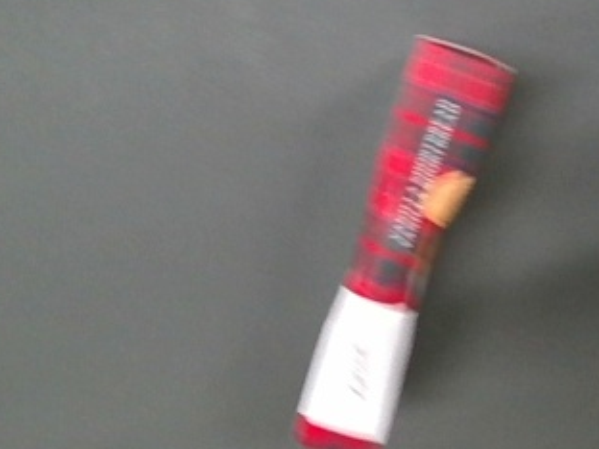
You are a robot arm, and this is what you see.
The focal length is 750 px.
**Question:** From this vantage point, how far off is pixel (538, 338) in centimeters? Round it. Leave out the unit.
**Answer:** 44

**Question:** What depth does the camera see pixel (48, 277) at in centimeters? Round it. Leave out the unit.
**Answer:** 48

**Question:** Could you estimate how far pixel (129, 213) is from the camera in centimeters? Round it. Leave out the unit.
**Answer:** 47

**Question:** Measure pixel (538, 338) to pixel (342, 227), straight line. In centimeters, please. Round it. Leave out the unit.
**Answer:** 14

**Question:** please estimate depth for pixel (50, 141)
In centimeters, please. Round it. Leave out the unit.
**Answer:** 46

